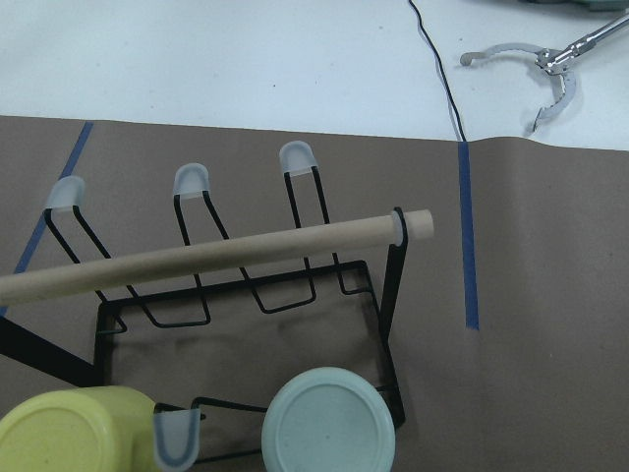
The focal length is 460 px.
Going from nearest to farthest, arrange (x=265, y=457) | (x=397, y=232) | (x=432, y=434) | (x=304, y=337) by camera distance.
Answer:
(x=265, y=457)
(x=397, y=232)
(x=432, y=434)
(x=304, y=337)

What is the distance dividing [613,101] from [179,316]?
61.9 cm

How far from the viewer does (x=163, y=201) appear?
17.55 inches

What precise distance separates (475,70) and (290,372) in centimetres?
52.2

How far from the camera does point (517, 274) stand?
1.275 ft

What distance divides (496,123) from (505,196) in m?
0.220

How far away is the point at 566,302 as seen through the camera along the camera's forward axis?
37.5 cm

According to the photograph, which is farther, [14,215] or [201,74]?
[201,74]

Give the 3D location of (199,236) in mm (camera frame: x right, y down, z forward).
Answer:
(-107, -2, 424)

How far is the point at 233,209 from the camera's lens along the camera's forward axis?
436 millimetres

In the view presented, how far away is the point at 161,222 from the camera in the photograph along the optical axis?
1.422ft

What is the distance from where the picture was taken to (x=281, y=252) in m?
0.216

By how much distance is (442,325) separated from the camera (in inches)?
14.59

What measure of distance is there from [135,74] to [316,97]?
0.929ft

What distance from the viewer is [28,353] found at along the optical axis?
0.265 m

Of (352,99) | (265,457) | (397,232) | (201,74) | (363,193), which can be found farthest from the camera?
(201,74)

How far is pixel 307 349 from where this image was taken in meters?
0.363

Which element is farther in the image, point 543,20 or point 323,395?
point 543,20

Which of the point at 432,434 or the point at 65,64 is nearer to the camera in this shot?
the point at 432,434

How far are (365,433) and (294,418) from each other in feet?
0.100

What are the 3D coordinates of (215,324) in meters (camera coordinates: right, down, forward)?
(-0.082, 0.071, 0.378)

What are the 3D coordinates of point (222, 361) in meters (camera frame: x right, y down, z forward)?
(-0.073, 0.097, 0.362)

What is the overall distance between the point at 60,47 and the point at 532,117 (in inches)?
28.51
